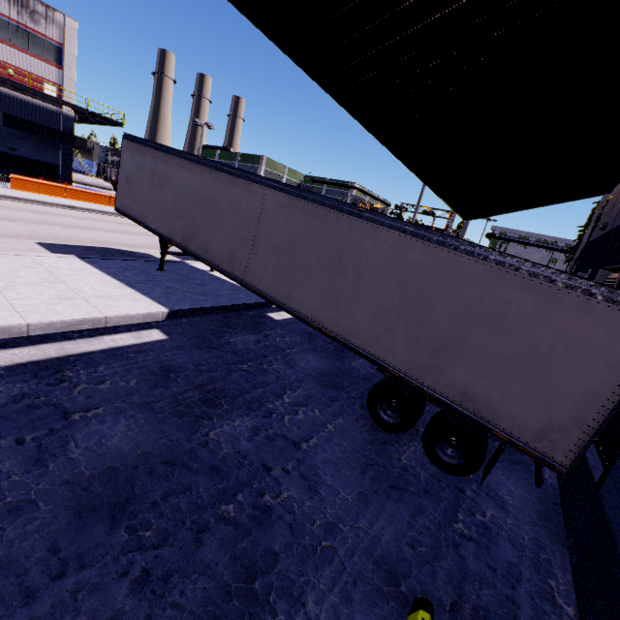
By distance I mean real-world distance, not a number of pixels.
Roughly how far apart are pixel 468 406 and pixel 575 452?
1527 millimetres

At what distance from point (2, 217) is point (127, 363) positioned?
47.6ft

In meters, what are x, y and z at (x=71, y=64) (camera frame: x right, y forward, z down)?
(-22.03, 28.59, -22.65)

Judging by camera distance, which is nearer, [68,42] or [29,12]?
[29,12]

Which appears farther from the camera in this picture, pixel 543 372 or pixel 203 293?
pixel 203 293

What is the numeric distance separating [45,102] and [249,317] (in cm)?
3426

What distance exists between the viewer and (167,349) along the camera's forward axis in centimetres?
696

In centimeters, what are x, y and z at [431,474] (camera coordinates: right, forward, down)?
(224, 570, 302)

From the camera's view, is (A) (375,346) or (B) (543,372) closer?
(B) (543,372)

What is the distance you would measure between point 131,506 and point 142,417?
60.5 inches

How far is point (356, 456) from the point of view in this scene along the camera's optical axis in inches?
218

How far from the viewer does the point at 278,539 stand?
12.4 feet

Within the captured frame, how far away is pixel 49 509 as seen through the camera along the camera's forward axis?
337 cm

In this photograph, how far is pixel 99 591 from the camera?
9.41 ft

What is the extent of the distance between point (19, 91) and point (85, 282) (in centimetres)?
3222

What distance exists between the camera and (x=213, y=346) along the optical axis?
770 centimetres

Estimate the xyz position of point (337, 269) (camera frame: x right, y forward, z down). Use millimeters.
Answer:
(601, 6750, -875)

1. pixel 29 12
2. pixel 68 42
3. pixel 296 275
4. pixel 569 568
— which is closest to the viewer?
pixel 569 568

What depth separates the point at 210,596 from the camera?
3078 millimetres

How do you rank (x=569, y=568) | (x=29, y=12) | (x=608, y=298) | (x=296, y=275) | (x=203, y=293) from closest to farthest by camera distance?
1. (x=608, y=298)
2. (x=569, y=568)
3. (x=296, y=275)
4. (x=203, y=293)
5. (x=29, y=12)

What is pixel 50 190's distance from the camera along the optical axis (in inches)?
961

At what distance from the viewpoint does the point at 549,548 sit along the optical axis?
4895 millimetres

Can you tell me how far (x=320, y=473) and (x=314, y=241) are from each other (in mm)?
4648
